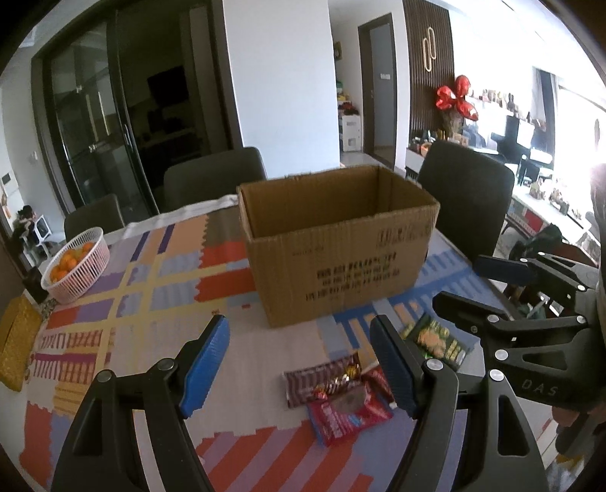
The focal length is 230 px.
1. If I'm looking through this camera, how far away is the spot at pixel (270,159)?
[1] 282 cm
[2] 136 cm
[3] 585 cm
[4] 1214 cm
2
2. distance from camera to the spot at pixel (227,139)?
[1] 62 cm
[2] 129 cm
2
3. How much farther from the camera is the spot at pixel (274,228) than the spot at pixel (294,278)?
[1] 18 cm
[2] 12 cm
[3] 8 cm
2
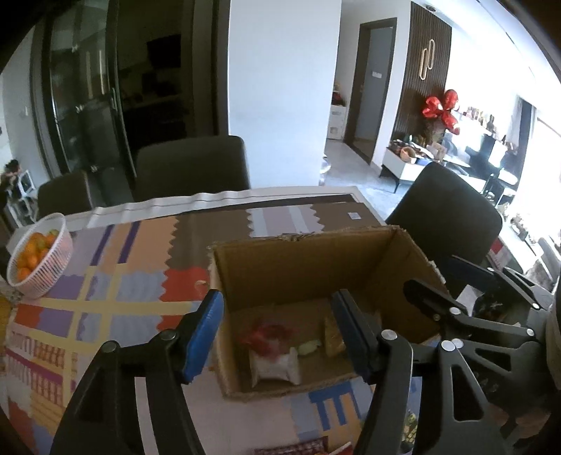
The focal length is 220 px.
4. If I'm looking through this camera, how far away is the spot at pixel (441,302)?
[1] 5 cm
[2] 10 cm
2
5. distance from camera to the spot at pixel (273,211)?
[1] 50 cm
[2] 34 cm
1
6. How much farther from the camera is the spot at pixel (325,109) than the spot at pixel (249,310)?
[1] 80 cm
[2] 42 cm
1
